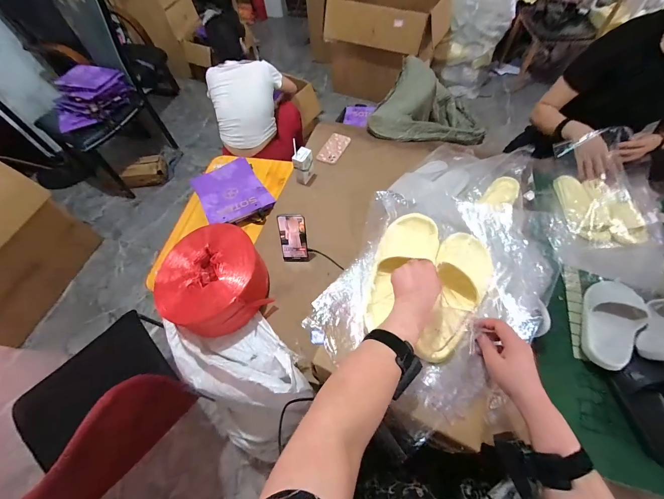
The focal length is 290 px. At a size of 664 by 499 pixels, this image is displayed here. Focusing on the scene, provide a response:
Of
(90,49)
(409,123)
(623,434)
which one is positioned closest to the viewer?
(623,434)

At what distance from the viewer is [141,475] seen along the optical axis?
1189 millimetres

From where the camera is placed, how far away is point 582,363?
2.375ft

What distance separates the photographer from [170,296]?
27.58 inches

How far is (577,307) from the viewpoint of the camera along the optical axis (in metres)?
0.80

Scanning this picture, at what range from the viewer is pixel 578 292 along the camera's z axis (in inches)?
32.46

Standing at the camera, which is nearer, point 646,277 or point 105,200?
point 646,277

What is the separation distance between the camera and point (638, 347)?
2.320 ft

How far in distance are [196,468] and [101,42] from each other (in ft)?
7.64

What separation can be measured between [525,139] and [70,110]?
2387mm

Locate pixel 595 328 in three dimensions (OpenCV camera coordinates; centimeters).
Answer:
(66.4, 19.8, 72.3)

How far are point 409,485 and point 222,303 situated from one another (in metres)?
0.53

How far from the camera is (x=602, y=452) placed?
0.66 m

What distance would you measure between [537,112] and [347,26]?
64.57 inches

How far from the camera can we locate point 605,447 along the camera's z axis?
664 millimetres

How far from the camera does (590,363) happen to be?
71.9cm

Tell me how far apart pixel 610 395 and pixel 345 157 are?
1.03m

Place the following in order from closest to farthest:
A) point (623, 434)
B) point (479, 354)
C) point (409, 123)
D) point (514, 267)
point (479, 354) → point (514, 267) → point (623, 434) → point (409, 123)

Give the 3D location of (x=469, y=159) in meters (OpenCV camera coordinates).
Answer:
(0.493, -0.322, 1.029)

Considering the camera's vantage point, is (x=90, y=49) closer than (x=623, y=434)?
No

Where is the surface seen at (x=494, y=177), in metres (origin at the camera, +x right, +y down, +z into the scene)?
(0.547, -0.242, 0.963)

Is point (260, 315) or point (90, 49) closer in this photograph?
point (260, 315)

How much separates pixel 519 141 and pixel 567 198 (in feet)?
1.69
